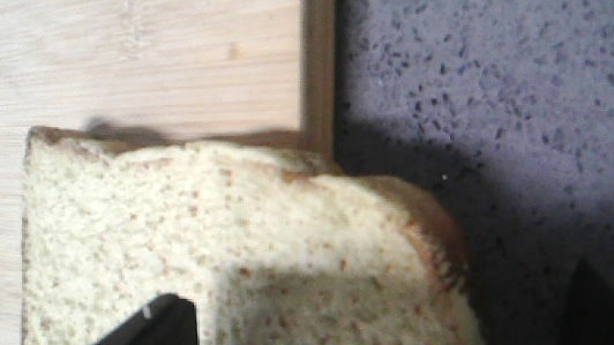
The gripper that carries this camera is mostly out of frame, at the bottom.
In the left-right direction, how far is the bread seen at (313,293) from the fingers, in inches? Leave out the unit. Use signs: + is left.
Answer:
0.6
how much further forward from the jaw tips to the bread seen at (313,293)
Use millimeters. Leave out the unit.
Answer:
7
